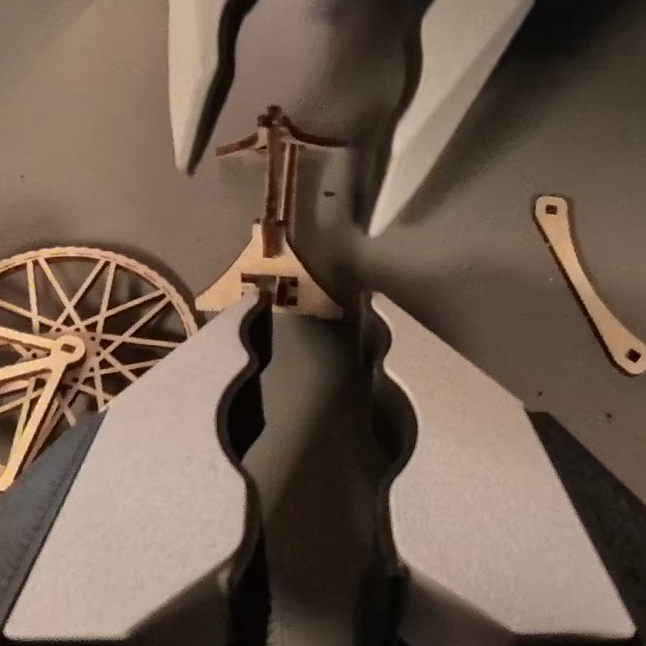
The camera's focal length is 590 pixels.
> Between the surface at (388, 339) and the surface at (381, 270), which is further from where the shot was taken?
The surface at (381, 270)
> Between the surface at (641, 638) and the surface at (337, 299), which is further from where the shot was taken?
The surface at (337, 299)
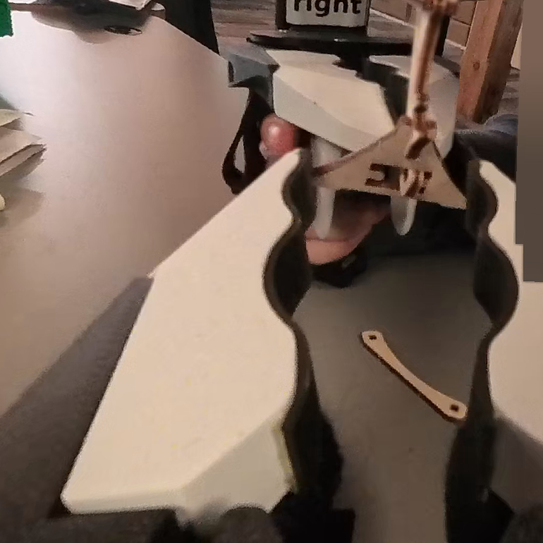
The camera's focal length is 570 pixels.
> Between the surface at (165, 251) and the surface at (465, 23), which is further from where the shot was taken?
The surface at (465, 23)
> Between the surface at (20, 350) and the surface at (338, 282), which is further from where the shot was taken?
The surface at (338, 282)
